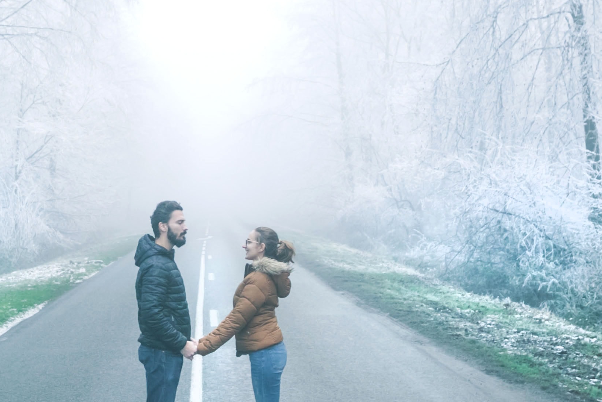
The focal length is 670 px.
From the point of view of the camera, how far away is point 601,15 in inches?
568

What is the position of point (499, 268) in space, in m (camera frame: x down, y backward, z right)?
(1.44, -15.44, 4.27)

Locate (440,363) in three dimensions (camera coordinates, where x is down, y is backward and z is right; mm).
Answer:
(2026, -8851, 1714)

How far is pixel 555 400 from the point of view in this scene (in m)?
7.37

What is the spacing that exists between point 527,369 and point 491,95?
28.1ft

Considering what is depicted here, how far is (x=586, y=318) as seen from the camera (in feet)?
38.7

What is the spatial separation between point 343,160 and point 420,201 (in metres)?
11.7

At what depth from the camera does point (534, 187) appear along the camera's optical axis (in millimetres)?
14092

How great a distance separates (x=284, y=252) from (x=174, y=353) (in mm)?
1063

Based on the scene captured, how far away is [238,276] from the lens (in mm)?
17229

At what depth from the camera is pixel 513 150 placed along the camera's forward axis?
15.6 metres

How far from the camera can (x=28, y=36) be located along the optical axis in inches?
622

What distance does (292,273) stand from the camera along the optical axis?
59.9 feet

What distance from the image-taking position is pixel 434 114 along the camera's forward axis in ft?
54.0

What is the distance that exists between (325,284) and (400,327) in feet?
16.6

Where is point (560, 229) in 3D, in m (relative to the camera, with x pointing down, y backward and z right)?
(0.51, -13.66, 4.91)

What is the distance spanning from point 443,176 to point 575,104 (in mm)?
4025

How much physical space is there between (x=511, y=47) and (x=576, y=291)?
5437 mm
